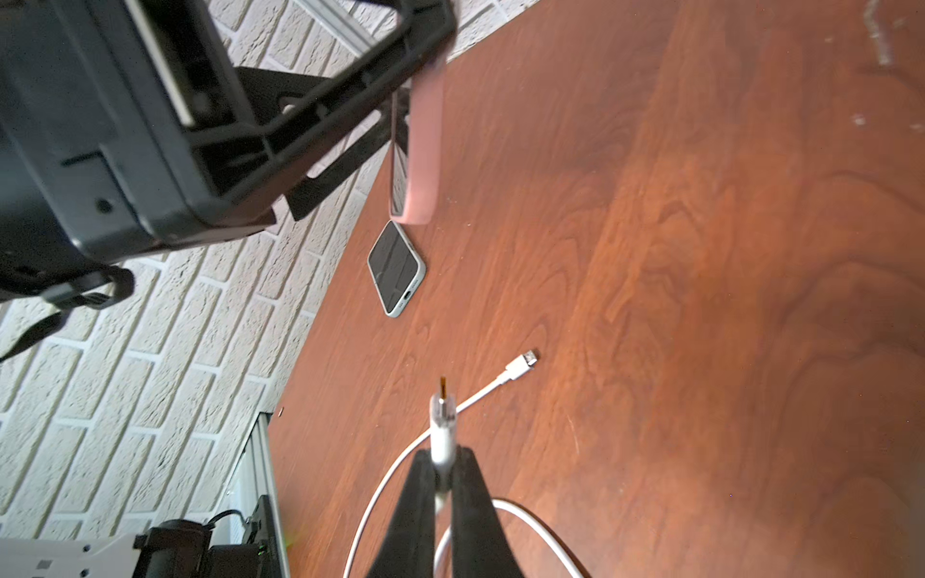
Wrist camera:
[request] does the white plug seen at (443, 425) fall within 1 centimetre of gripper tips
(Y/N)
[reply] N
